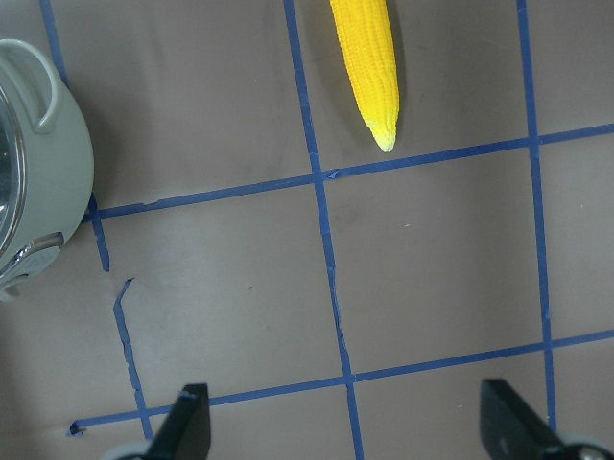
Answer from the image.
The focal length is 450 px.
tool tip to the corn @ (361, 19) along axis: 28 centimetres
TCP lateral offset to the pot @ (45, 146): left: 23 centimetres
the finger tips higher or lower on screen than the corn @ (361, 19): lower
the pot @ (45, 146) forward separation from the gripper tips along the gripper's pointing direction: 21 centimetres
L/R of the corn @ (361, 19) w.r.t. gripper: right
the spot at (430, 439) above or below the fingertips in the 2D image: below
